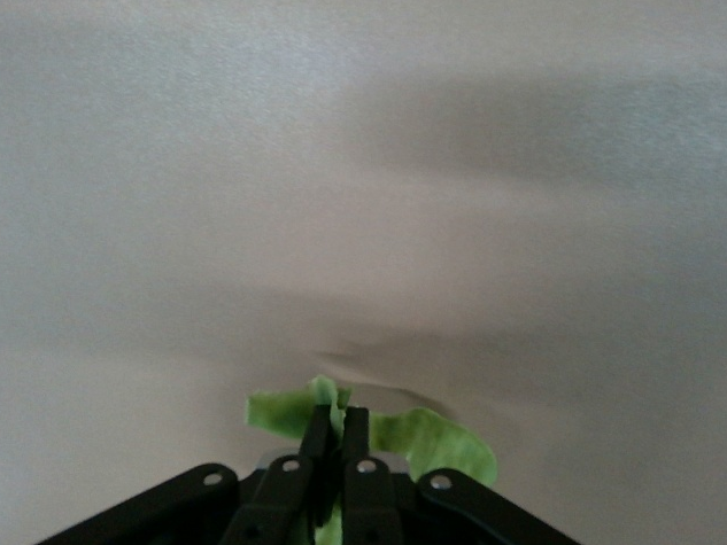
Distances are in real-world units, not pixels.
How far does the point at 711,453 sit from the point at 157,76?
0.924 feet

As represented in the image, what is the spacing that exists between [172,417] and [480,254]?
0.17m

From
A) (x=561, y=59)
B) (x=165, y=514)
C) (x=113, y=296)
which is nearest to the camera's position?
(x=165, y=514)

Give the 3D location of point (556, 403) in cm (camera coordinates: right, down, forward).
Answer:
(8.6, 5.8, 19.6)

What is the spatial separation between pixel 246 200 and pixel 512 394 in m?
0.14

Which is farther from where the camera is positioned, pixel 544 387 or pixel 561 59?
pixel 544 387

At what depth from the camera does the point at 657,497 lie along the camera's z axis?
20.8cm

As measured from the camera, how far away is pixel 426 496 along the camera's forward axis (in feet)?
0.35

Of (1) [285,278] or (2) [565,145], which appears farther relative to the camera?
(1) [285,278]

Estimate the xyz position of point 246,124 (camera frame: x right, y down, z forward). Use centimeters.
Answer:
(-4.4, -5.6, 16.9)

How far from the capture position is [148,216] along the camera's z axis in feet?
0.61

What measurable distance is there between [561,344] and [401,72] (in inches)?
4.97

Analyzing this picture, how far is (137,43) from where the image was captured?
0.16 meters

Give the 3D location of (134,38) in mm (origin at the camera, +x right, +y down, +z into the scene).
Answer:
(-84, -86, 163)

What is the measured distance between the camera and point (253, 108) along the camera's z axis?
0.17m

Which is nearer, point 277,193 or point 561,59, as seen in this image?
point 561,59

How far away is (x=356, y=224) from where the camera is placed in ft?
0.58

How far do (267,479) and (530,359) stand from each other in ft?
0.41

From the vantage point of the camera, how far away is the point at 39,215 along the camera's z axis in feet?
0.63

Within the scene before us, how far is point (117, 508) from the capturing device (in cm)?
10.0

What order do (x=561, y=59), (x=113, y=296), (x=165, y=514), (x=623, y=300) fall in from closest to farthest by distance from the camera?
(x=165, y=514)
(x=561, y=59)
(x=623, y=300)
(x=113, y=296)

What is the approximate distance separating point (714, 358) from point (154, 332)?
0.24 m

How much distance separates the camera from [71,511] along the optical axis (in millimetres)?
258
